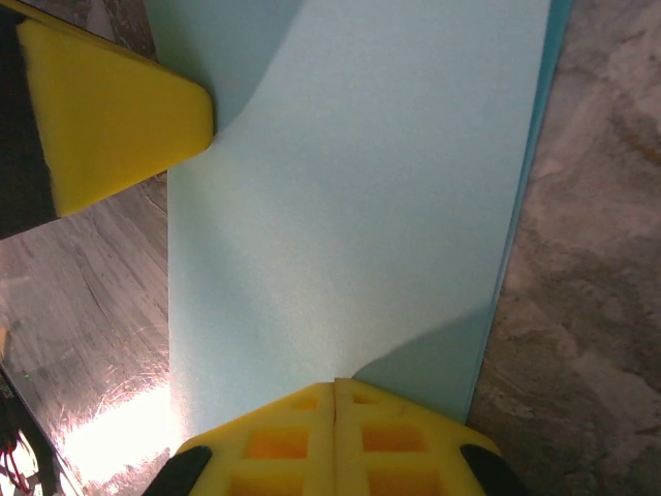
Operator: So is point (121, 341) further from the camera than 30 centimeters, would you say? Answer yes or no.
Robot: no
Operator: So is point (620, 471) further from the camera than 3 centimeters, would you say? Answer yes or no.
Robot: yes
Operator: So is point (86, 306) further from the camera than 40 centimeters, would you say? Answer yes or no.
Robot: no
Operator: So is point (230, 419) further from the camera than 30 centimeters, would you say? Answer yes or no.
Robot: no
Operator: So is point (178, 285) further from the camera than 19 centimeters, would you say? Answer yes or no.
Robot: no
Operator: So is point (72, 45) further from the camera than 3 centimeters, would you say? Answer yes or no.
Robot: yes
